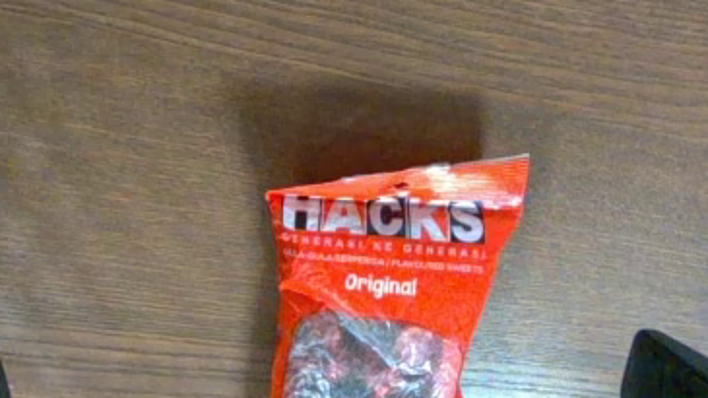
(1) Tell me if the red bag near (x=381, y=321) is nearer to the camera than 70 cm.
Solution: yes
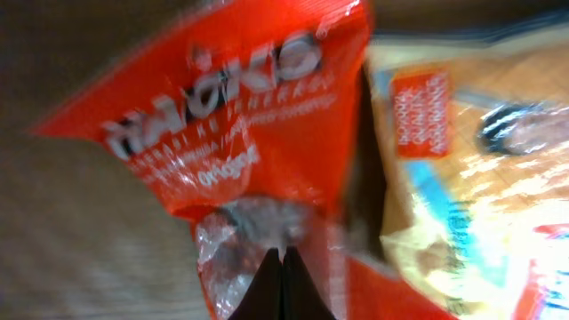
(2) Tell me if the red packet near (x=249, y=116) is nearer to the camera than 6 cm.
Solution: no
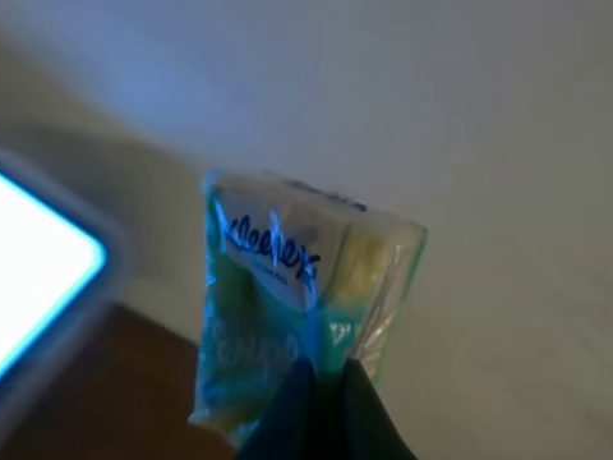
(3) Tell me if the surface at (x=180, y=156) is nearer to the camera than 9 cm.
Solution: no
